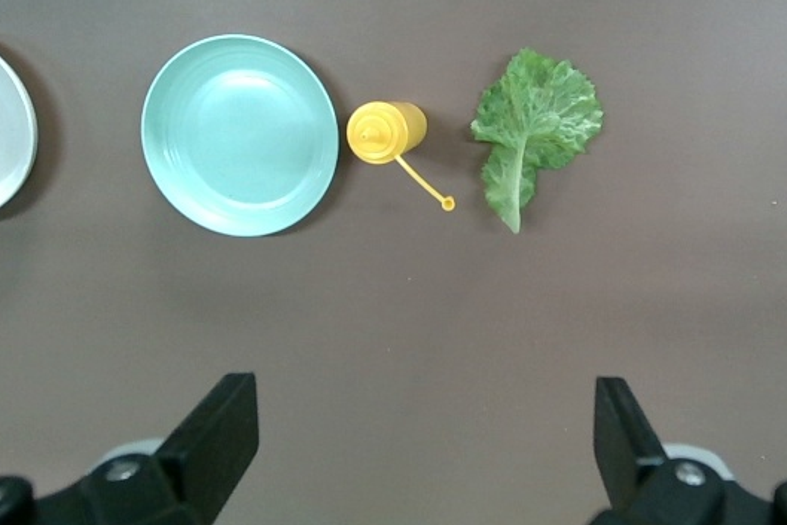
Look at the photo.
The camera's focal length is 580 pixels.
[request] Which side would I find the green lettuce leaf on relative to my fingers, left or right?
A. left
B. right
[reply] B. right
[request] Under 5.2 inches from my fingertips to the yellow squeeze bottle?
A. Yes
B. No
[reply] B. No
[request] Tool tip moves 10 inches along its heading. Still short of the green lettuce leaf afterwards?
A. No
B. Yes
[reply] B. Yes
